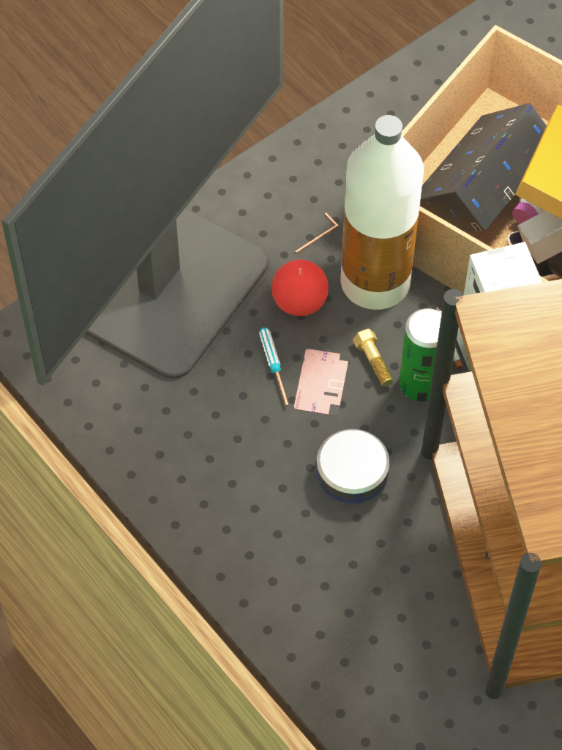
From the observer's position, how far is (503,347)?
1.86 meters

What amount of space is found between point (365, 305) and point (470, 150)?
0.784 ft

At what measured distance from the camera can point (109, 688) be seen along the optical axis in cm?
253.7

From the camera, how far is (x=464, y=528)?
6.939ft

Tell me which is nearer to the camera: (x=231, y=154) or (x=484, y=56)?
(x=484, y=56)

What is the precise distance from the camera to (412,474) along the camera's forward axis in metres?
2.17

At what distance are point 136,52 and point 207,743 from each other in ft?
6.18

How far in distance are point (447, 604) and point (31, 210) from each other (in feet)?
2.17

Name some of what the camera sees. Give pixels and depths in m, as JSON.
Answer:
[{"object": "card", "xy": [321, 381], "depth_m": 2.229}, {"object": "hex key", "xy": [320, 236], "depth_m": 2.335}]

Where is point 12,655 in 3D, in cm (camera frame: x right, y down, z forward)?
(-44.6, 46.7, 305.3)

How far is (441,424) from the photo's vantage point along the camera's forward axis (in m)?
2.11

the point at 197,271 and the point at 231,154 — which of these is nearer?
the point at 197,271

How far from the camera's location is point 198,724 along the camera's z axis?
2.17m

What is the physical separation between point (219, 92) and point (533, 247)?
42.5 cm

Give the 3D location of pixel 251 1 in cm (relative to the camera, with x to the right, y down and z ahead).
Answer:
(-3.3, -42.1, 206.5)

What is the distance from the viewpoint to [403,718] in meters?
2.01

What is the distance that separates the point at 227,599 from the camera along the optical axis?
2085 millimetres
